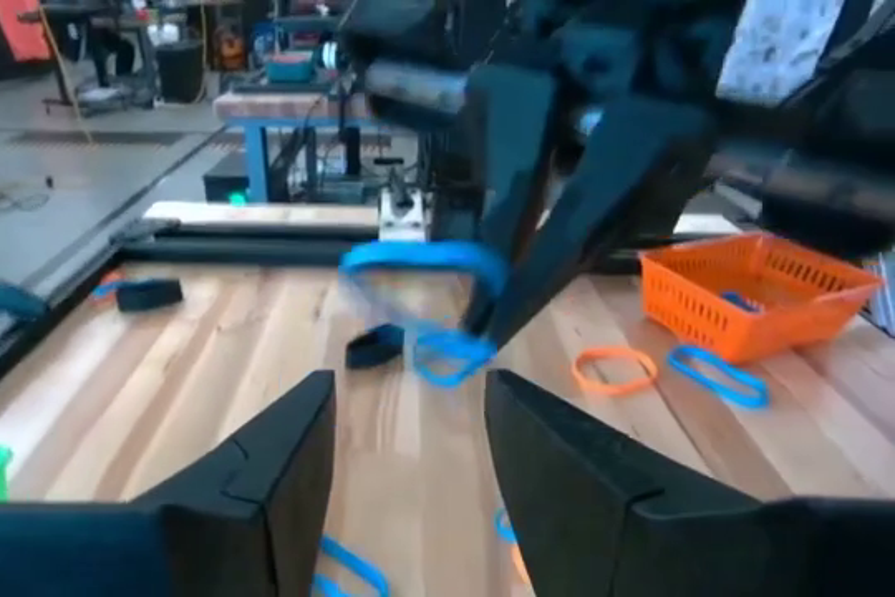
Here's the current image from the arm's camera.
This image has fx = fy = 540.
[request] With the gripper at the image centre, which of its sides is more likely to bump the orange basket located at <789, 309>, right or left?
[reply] Right
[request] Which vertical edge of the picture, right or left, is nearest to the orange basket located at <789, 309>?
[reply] Right
